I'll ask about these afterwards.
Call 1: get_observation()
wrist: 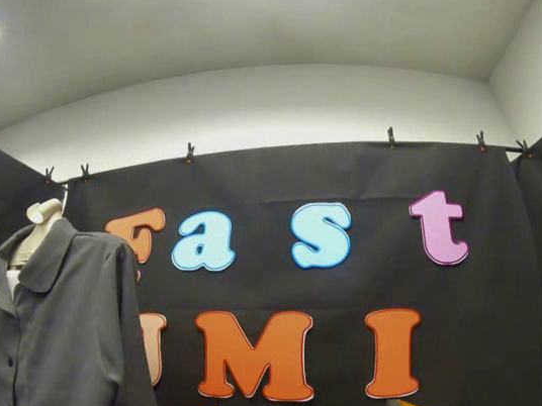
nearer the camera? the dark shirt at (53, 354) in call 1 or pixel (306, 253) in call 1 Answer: the dark shirt at (53, 354) in call 1
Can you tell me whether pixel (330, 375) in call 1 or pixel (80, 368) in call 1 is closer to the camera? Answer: pixel (80, 368) in call 1
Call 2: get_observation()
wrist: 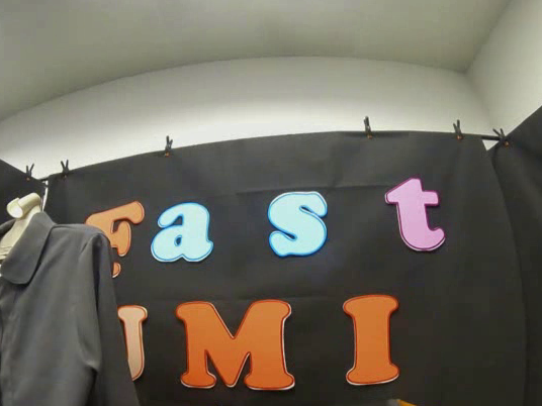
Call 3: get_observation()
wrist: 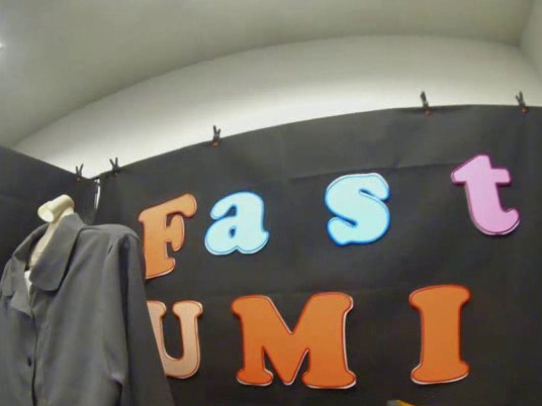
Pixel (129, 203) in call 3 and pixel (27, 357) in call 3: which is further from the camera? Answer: pixel (129, 203) in call 3
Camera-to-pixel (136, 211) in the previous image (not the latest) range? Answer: 126.9 centimetres
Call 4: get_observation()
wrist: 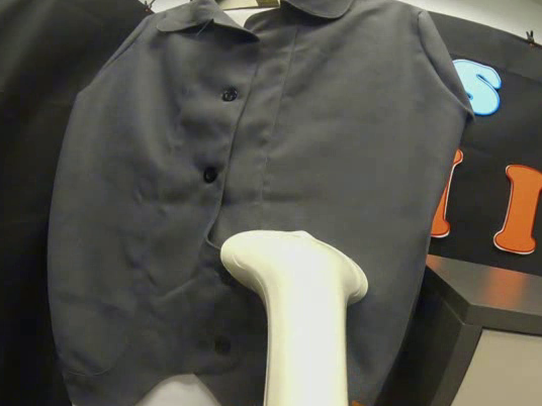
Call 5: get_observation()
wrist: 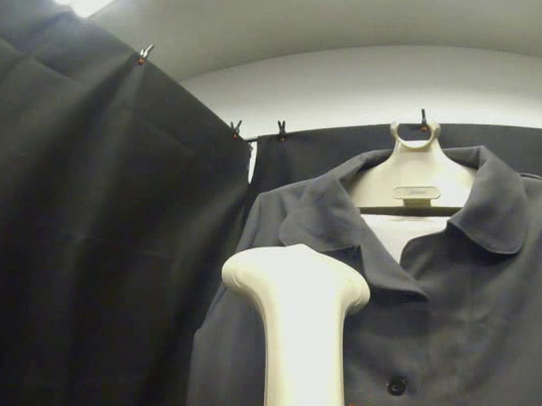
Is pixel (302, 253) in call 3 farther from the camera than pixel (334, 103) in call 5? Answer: nope
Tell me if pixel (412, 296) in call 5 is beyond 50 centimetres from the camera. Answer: nope
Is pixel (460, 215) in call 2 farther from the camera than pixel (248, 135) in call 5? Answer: nope
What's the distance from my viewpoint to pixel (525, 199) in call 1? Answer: 102.3 centimetres
